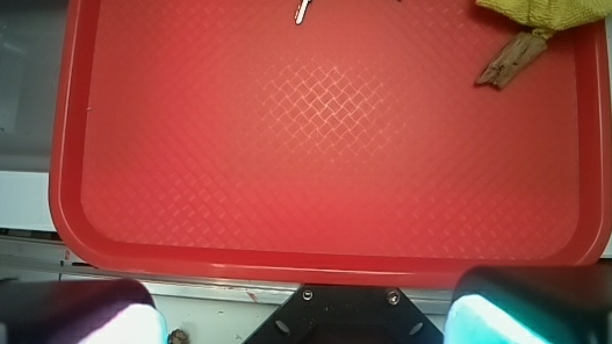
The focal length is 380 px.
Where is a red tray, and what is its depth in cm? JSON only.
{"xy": [324, 181], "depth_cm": 27.9}
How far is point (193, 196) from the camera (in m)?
0.28
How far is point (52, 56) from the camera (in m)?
0.32
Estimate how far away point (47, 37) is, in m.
0.32
